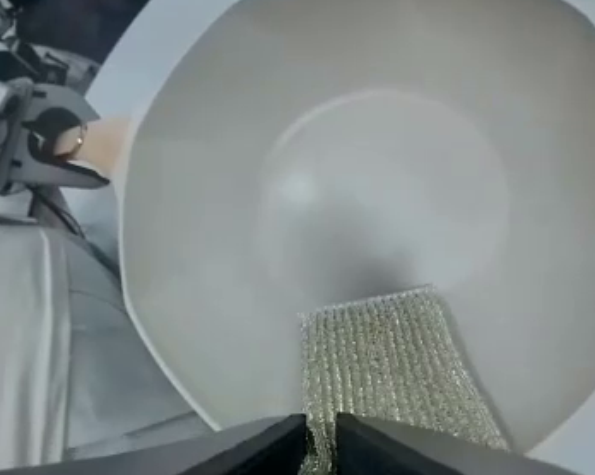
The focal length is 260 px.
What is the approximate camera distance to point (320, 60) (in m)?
0.205

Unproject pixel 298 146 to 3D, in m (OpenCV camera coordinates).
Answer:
(0.000, -0.076, 0.217)

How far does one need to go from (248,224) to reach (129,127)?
0.414 feet

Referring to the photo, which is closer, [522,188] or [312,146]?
[522,188]

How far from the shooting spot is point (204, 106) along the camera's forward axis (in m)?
0.198

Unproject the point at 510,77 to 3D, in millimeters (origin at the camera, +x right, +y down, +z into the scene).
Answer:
(140, -118, 137)

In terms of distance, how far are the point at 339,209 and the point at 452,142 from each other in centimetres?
9.7

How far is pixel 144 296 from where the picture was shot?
0.539ft

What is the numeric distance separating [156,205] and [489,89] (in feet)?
0.837

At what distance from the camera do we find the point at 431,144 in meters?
0.176

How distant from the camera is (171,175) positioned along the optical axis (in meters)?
0.196

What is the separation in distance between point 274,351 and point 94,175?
0.814 feet

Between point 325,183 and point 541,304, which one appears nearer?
point 541,304

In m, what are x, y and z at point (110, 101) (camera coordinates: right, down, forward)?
(-0.357, -0.272, 0.436)

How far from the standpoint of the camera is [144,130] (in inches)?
7.16

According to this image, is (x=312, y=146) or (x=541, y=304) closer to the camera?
(x=541, y=304)

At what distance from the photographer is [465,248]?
0.509 feet

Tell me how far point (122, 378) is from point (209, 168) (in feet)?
0.674

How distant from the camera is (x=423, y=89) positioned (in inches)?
7.15

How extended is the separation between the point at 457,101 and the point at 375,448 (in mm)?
222

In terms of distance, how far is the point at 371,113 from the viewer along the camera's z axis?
198mm
